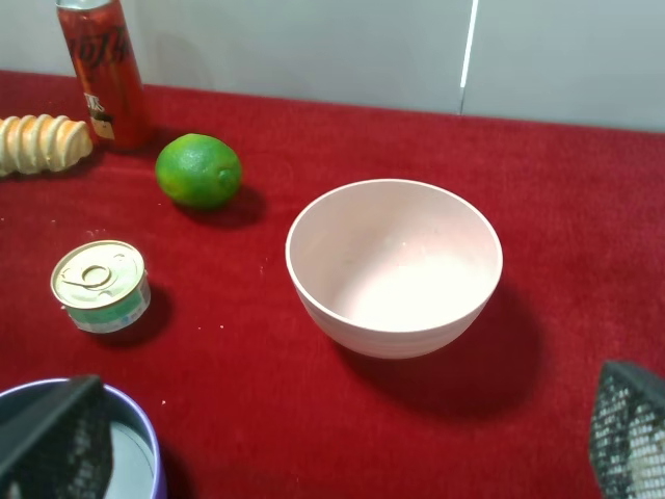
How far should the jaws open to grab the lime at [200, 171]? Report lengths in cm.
I'd put it at 7.3 cm.

